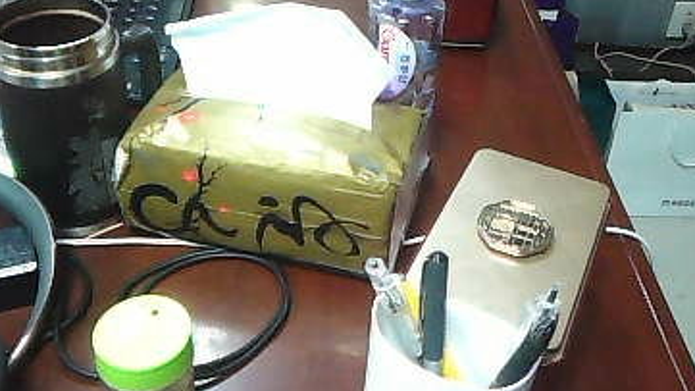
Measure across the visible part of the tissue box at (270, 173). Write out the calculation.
True size ≈ 9.7 cm
Opposite edges: (260, 253), (278, 113)
Size in the image = √((278 - 260)² + (253 - 113)²) = 141 px
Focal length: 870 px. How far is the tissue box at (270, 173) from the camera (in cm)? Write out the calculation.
Distance = focal length × true size / size in the image = 870 × 9.7 / 141 = 59.9 cm
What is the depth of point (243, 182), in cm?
57.6
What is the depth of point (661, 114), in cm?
165.5
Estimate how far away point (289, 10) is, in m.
0.610
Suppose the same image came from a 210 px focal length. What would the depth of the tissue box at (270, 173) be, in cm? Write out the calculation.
Distance = focal length × true size / size in the image = 210 × 9.7 / 141 = 14.4 cm
